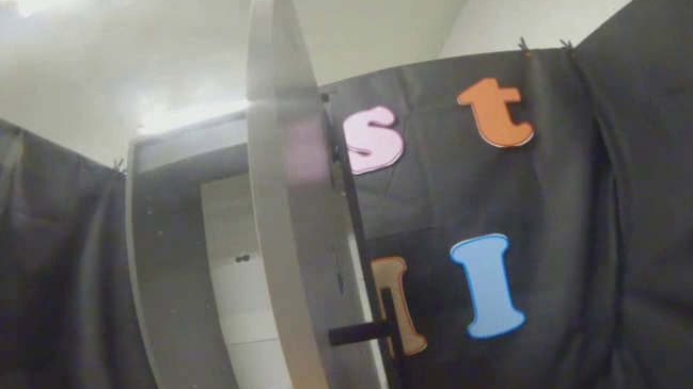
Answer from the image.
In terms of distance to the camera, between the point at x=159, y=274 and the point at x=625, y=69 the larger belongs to the point at x=625, y=69.
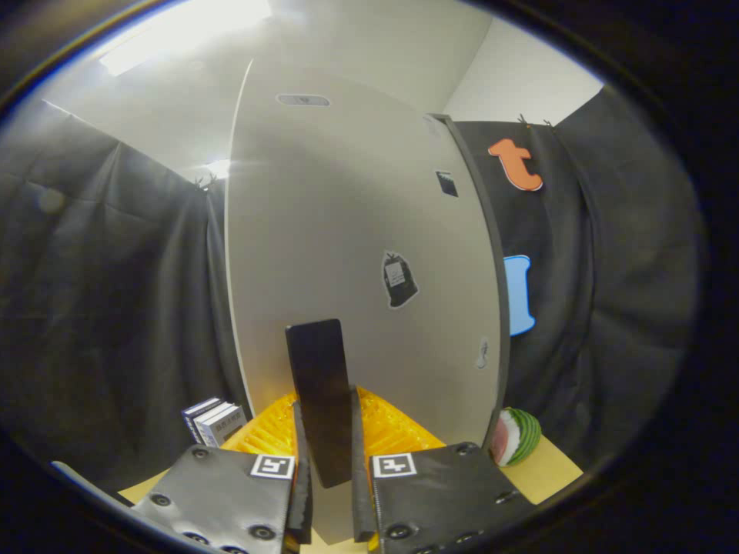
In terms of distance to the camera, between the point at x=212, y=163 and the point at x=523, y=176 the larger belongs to the point at x=212, y=163.
